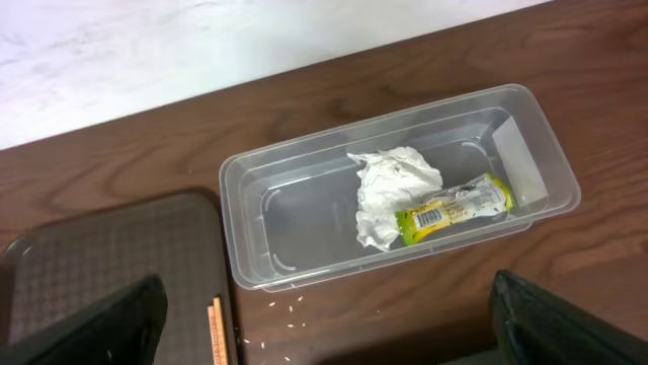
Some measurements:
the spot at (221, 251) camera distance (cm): 40.3
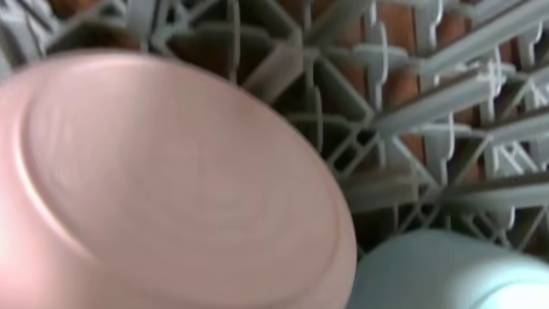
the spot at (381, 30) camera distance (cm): 24.0
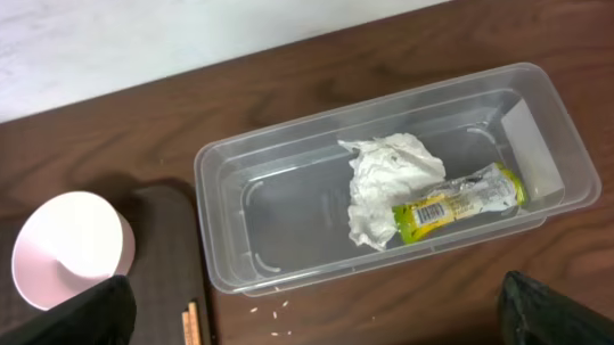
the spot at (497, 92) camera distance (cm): 35.3
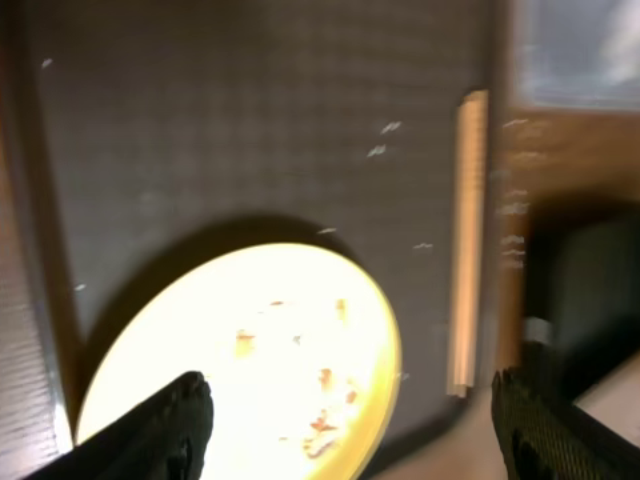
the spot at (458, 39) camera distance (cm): 30.0
